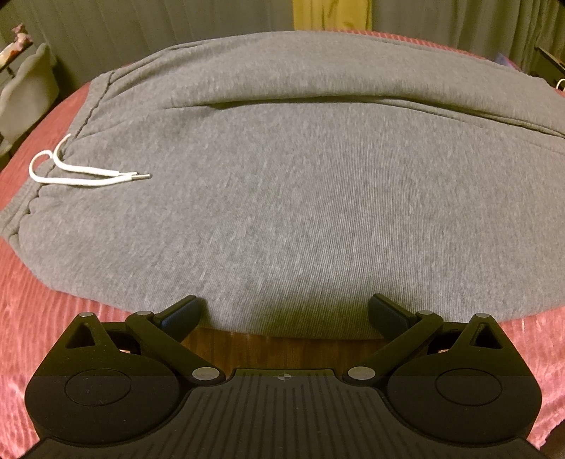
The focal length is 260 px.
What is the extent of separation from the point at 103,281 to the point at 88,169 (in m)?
0.129

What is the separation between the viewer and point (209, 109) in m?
0.223

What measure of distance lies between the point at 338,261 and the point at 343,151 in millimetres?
86

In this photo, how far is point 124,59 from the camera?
841mm

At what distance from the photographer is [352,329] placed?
130mm

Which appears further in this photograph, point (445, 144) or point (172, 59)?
point (172, 59)

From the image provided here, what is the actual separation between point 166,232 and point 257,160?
0.082 m

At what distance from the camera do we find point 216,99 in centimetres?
21.6

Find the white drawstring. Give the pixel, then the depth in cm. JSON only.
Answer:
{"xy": [84, 175], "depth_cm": 20.2}

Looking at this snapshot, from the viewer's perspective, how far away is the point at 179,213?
0.174 m

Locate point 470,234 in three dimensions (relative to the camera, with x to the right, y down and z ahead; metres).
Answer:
(0.132, -0.002, 0.152)

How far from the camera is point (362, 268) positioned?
0.147 meters

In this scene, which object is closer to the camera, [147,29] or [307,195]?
[307,195]

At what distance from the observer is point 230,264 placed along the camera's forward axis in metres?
0.154

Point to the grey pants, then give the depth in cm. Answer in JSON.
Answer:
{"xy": [300, 197], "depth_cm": 17.3}

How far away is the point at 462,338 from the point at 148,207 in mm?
199

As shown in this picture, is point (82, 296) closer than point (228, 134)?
Yes

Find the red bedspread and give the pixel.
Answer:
[43,318]

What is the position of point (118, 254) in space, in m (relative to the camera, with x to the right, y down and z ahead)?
(-0.114, 0.012, 0.157)

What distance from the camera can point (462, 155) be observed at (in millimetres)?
184
